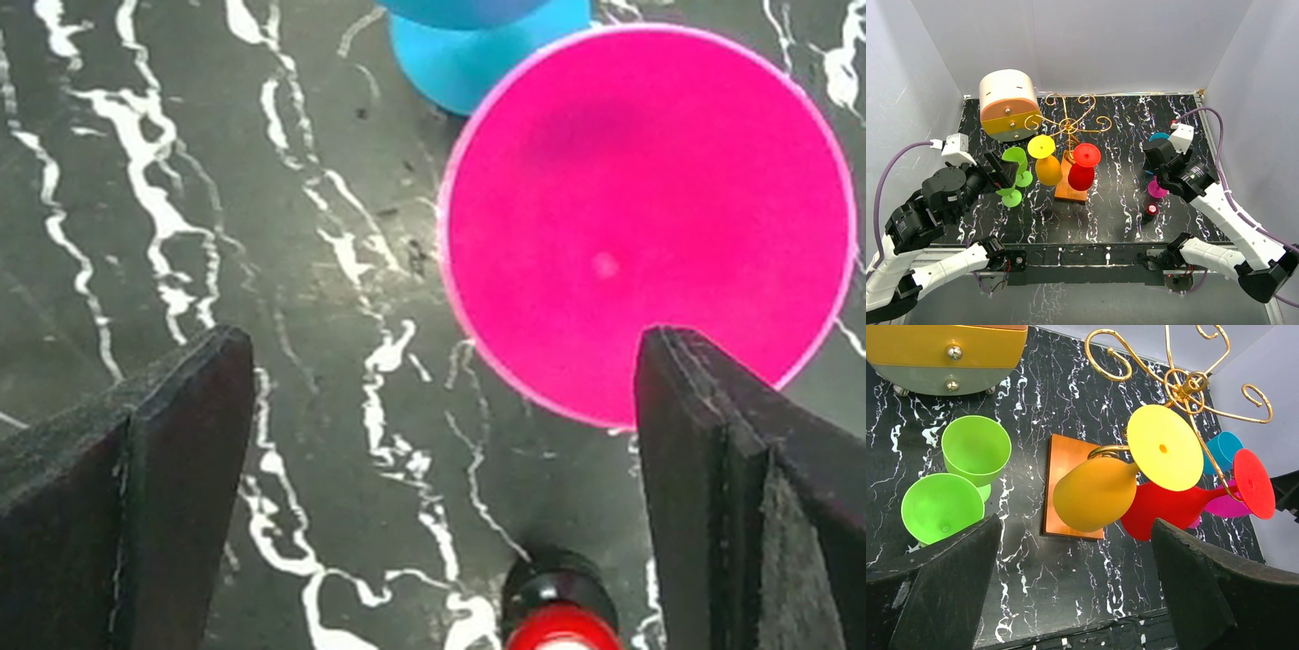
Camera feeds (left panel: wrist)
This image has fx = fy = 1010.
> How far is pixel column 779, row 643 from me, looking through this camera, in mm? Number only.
81
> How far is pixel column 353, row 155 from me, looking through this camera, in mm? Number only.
370
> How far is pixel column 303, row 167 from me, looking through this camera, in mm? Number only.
372
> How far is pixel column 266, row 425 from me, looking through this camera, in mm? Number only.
373
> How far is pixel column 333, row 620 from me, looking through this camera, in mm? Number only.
370
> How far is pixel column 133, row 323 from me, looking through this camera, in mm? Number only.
378
